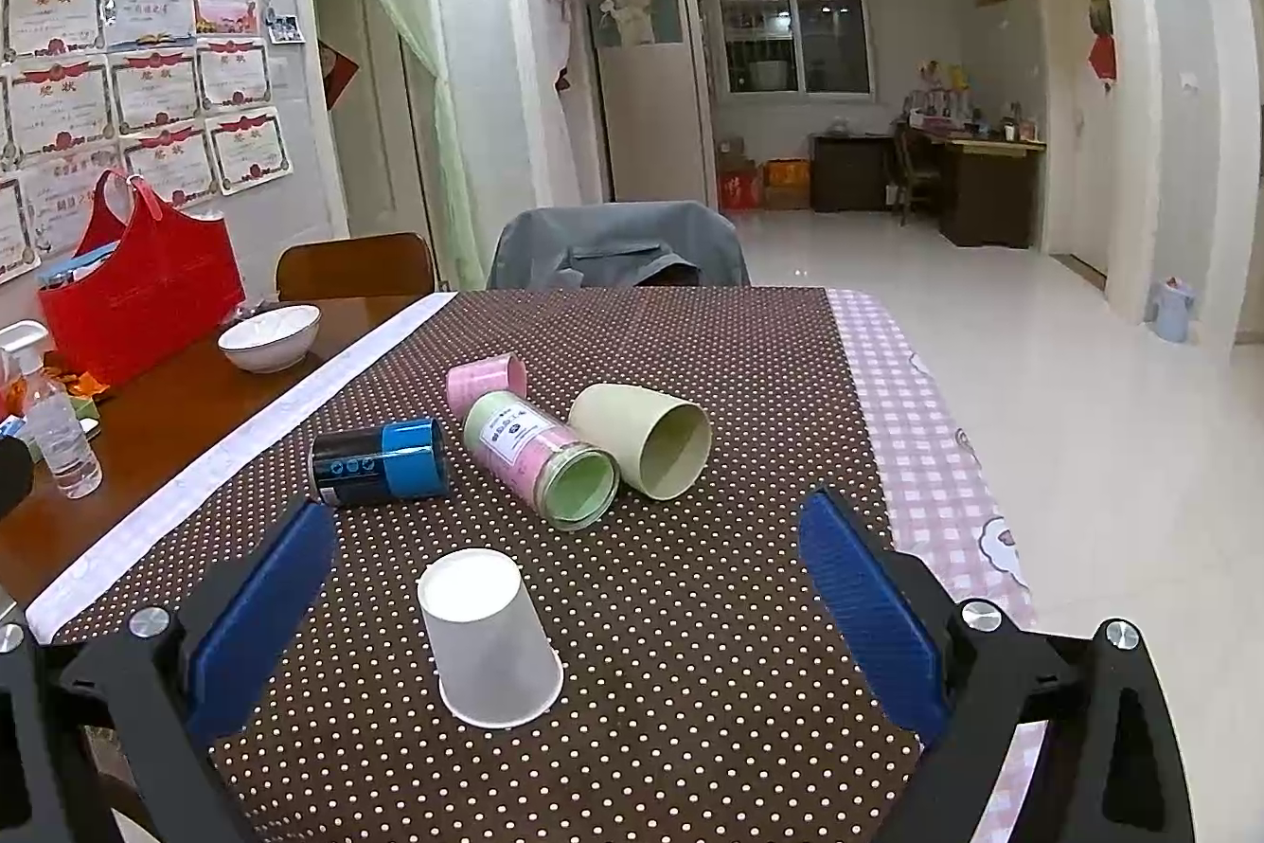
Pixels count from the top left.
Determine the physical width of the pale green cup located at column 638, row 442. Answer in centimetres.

About 6.5 centimetres, judging by the image.

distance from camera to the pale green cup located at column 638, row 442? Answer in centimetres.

Maybe 41.4 centimetres.

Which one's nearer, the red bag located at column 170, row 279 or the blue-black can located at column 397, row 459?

Looks like the blue-black can.

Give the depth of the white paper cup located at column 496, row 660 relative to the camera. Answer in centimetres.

Its depth is about 25.5 centimetres.

